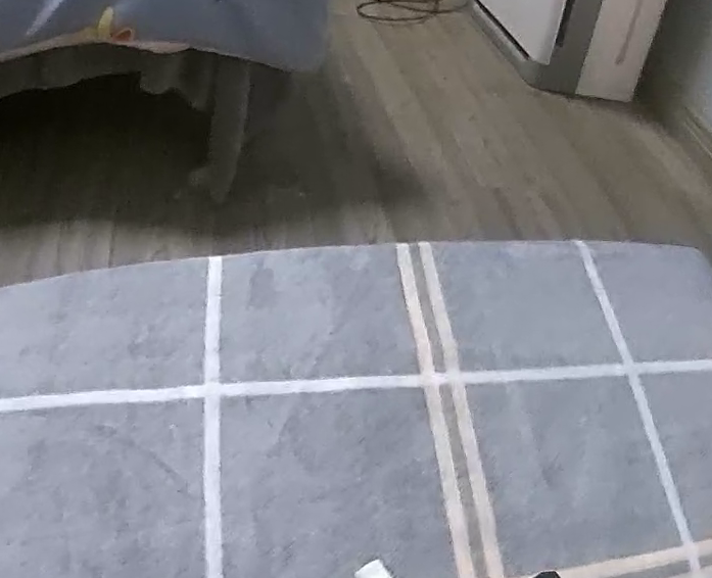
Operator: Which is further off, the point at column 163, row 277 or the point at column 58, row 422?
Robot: the point at column 163, row 277
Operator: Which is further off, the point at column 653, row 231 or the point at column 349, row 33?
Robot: the point at column 349, row 33
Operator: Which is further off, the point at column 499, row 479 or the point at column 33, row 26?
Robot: the point at column 33, row 26
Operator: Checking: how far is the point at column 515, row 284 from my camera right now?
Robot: 39.5 centimeters
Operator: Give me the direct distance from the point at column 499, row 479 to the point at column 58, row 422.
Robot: 22.7 centimeters
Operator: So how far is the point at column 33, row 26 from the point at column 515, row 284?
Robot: 56.3 centimeters
